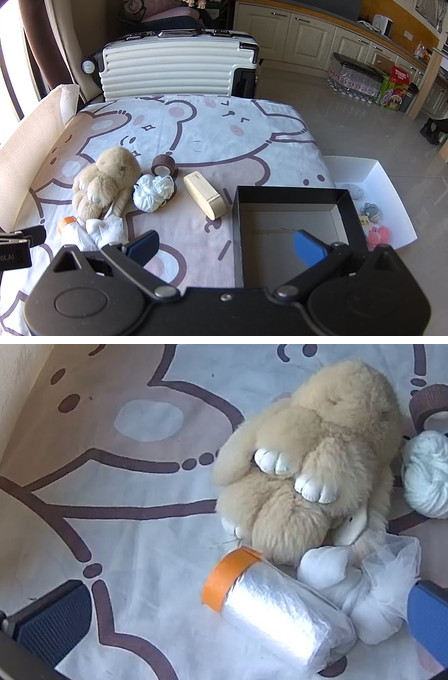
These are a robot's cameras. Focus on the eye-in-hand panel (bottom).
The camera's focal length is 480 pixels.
A gripper closing on the beige plush rabbit at (311, 461) needs an opening of about 12.0 cm.
The object referred to as the plastic roll at (282, 615) is roughly 9.4 cm long.
The picture puts the beige plush rabbit at (311, 461) at a depth of 29.7 cm.
